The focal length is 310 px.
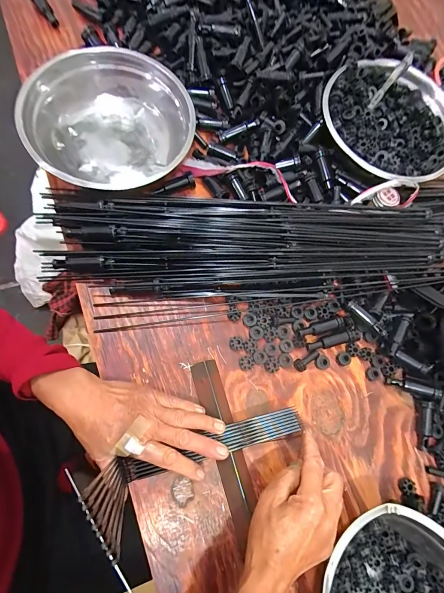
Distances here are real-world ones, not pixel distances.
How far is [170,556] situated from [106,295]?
322 mm

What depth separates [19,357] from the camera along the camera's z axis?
33.3cm

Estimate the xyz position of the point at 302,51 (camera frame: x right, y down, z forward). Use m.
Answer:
(0.130, -0.390, 0.537)

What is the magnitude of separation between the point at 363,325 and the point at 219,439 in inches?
10.15

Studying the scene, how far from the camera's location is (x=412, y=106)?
0.573 m

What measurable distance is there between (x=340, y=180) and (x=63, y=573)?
2.372 feet

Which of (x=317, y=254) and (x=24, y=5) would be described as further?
(x=24, y=5)

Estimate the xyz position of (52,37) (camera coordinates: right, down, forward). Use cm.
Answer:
(-28.8, -43.5, 57.3)

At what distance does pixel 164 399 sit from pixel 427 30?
3.058ft

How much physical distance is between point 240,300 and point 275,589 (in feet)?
1.013

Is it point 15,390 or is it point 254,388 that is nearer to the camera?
point 15,390

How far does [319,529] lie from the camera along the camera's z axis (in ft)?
0.914

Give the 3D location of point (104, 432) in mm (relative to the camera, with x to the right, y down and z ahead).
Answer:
(-129, 151, 328)

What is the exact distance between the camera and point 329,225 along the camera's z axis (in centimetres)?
45.2

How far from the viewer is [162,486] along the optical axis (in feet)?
1.144

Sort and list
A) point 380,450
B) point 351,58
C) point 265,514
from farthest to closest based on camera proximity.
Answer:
point 351,58 → point 380,450 → point 265,514

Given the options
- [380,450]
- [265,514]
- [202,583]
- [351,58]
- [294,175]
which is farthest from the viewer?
[351,58]

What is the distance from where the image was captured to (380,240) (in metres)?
0.454

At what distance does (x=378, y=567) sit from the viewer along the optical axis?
13.37 inches

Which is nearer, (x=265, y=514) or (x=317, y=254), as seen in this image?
(x=265, y=514)

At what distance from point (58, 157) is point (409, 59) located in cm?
57.8

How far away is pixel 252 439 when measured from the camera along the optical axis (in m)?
0.358

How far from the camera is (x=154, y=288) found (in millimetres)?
410
